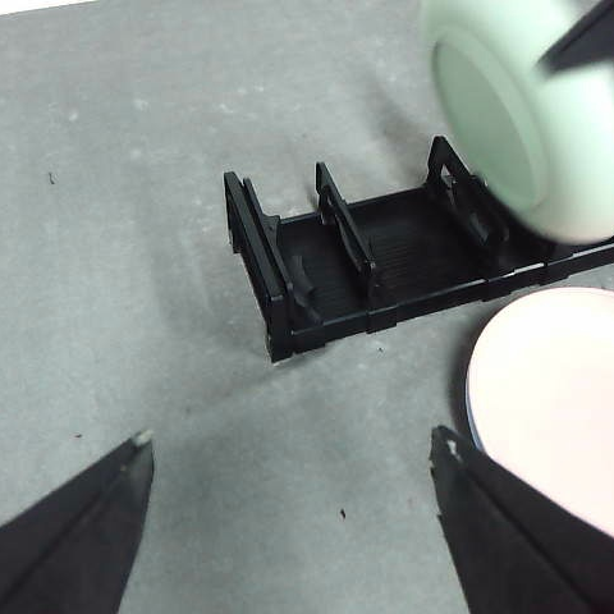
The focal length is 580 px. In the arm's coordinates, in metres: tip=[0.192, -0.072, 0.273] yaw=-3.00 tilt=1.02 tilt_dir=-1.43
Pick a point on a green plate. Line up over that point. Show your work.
Green plate: at (528, 122)
Spot straight below the gripper: below the picture
Error right in the picture ≈ 0.109 m
Error up in the picture ≈ 0.186 m
Picture right, in the arm's axes = (cos(yaw), sin(yaw)) = (cos(-3.00), sin(-3.00)) = (-0.990, -0.141)
Picture up, in the arm's axes = (-sin(yaw), cos(yaw)) = (0.141, -0.990)
Move = error right × picture right + error up × picture up = 0.109 × (-0.990, -0.141) + 0.186 × (0.141, -0.990) = (-0.082, -0.200) m
Goal = tip + move = (0.192, -0.072) + (-0.082, -0.200) = (0.110, -0.272) m
Length of the move = √((-0.082)² + (-0.200)²) = 0.216 m
Lined up already (within 0.02 m)? 0.216 ≥ 0.02, so no
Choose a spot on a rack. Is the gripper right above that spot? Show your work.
Rack: at (386, 256)
Spot straight below the gripper: below the picture
Error right in the picture ≈ 0.074 m
Error up in the picture ≈ 0.266 m
Picture right, in the arm's axes = (cos(yaw), sin(yaw)) = (cos(-3.00), sin(-3.00)) = (-0.990, -0.141)
Picture up, in the arm's axes = (-sin(yaw), cos(yaw)) = (0.141, -0.990)
Move = error right × picture right + error up × picture up = 0.074 × (-0.990, -0.141) + 0.266 × (0.141, -0.990) = (-0.036, -0.274) m
Goal = tip + move = (0.192, -0.072) + (-0.036, -0.274) = (0.156, -0.346) m
Length of the move = √((-0.036)² + (-0.274)²) = 0.276 m
Lined up (within 0.02 m)? 0.276 ≥ 0.02, so no
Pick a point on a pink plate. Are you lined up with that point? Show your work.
Pink plate: at (591, 409)
Spot straight below the gripper: below the picture
Error right in the picture ≈ 0.205 m
Error up in the picture ≈ 0.140 m
Picture right, in the arm's axes = (cos(yaw), sin(yaw)) = (cos(-3.00), sin(-3.00)) = (-0.990, -0.141)
Picture up, in the arm's axes = (-sin(yaw), cos(yaw)) = (0.141, -0.990)
Move = error right × picture right + error up × picture up = 0.205 × (-0.990, -0.141) + 0.140 × (0.141, -0.990) = (-0.183, -0.168) m
Goal = tip + move = (0.192, -0.072) + (-0.183, -0.168) = (0.009, -0.240) m
Length of the move = √((-0.183)² + (-0.168)²) = 0.248 m
Lined up (within 0.02 m)? 0.248 ≥ 0.02, so no
